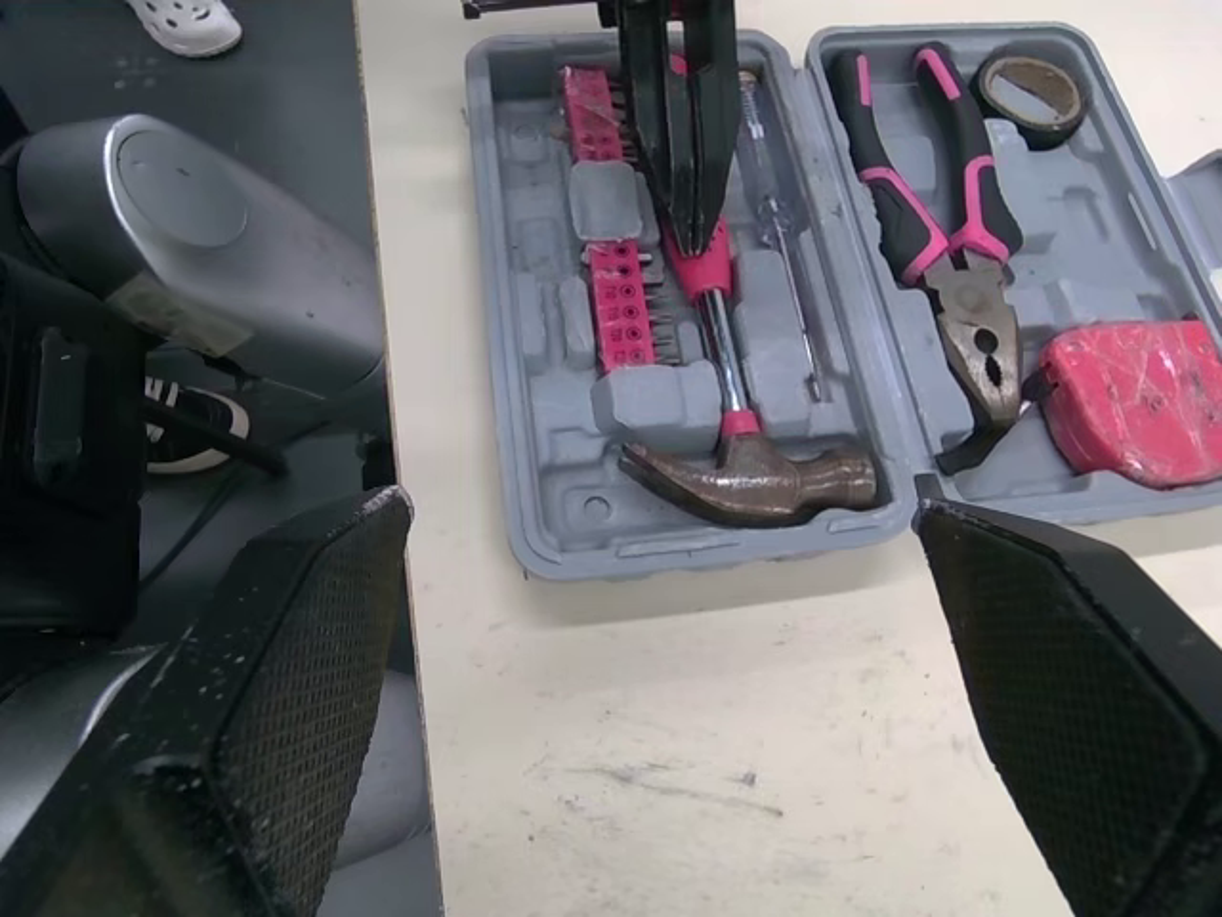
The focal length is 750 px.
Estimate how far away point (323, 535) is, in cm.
7.6
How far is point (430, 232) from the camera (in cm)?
26.0
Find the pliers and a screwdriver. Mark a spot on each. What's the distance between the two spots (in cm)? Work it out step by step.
Pliers: pixel (957, 268), depth ≈ 25.5 cm
Screwdriver: pixel (760, 186), depth ≈ 26.2 cm
Gap across the image ≈ 7.3 cm
Depth gap = 26.2 - 25.5 = 0.7 cm
Total distance = sqrt(gap across the image^2 + depth gap^2) = sqrt(7.3^2 + 0.7^2) = 7.3 cm
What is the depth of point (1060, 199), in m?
0.272
